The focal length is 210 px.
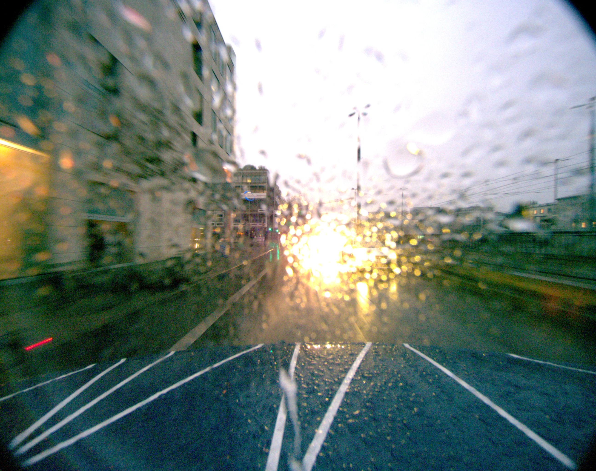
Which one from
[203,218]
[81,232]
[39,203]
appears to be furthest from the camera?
[203,218]

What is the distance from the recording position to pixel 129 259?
999 cm

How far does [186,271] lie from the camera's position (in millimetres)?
8623

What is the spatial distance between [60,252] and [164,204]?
5.64 m

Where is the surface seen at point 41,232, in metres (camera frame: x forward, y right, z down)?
(6.75, -8.32, -0.17)

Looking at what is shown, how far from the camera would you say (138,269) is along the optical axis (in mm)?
10143

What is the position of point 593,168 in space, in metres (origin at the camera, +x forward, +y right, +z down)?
(20.27, 28.46, -6.69)

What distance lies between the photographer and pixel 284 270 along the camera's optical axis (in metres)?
9.93

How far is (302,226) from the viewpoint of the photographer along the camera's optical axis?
59.4 metres

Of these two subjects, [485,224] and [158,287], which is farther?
[485,224]

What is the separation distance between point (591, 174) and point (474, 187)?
636 inches

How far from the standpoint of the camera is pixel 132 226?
32.8 ft

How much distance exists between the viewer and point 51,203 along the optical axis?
6.74 m

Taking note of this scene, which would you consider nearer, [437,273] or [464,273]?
[464,273]

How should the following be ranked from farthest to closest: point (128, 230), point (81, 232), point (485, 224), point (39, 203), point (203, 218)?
point (485, 224) > point (203, 218) > point (128, 230) > point (81, 232) > point (39, 203)

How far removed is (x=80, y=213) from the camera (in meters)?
7.60

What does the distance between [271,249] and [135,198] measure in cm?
1588

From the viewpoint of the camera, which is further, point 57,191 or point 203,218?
point 203,218

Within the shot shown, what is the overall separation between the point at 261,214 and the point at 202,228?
4532 centimetres

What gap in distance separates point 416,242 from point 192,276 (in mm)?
9843

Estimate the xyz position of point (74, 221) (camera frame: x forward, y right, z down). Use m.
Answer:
(7.40, -7.95, -0.59)

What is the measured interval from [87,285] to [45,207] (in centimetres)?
486

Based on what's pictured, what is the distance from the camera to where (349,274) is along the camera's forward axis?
31.3ft
